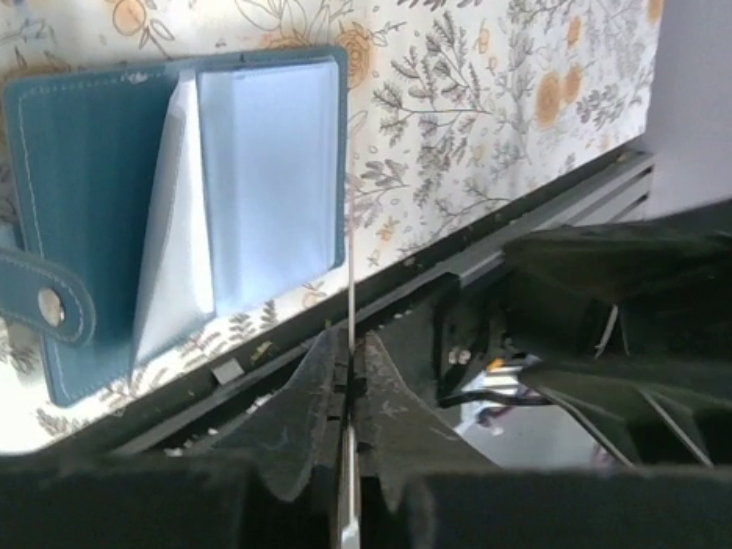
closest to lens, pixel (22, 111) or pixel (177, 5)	pixel (22, 111)
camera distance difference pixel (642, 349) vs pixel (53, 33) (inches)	1.3
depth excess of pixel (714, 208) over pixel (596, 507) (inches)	6.6
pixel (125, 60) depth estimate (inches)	8.7
